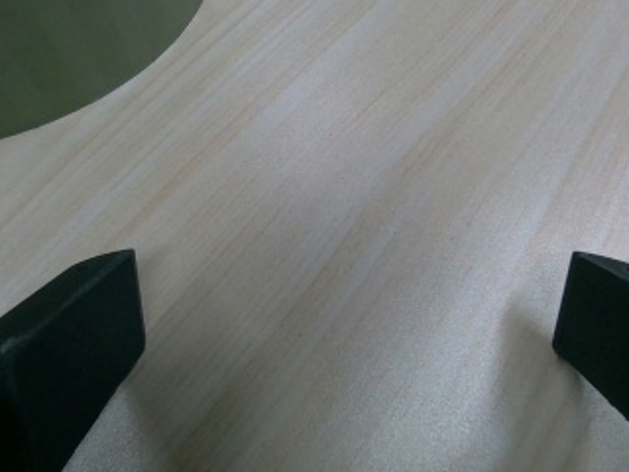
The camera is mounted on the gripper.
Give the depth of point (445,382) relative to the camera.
Close to 3.7 inches.
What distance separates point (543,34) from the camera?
The camera is 5.7 inches from point (543,34).
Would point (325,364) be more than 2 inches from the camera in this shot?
Yes
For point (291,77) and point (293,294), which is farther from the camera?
I'd go with point (291,77).
